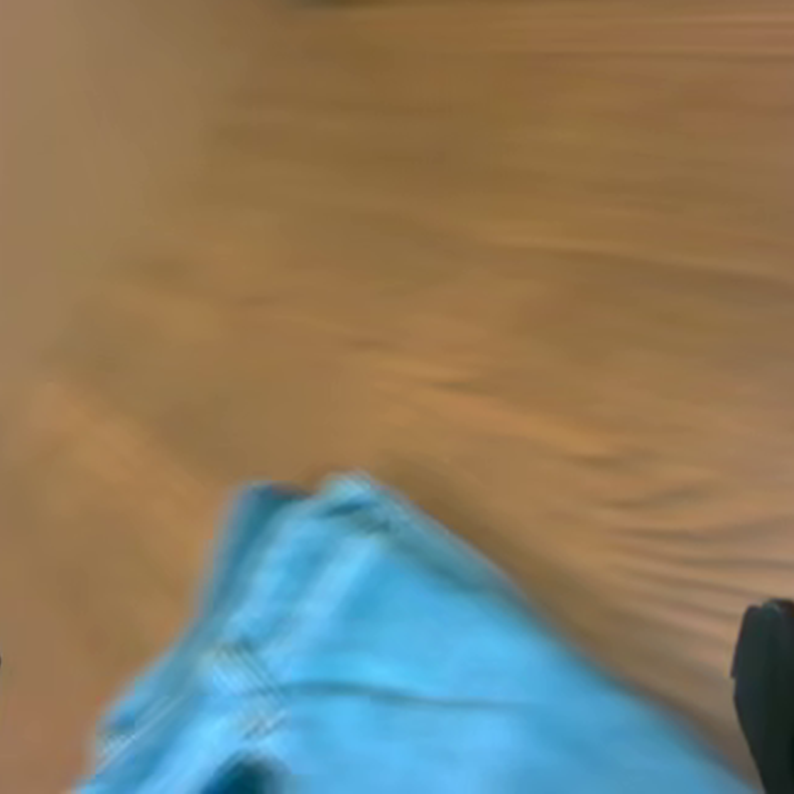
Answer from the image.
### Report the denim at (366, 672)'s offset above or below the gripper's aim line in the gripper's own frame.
Down: 16.3 cm.

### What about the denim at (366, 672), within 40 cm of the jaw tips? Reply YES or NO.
YES.

